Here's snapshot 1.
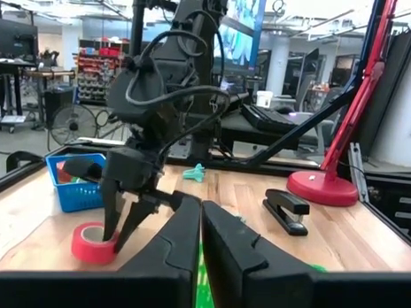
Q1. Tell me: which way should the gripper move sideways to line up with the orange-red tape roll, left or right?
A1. left

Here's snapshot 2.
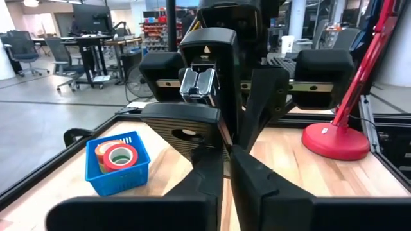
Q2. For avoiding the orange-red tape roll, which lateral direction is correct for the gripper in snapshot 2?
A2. right

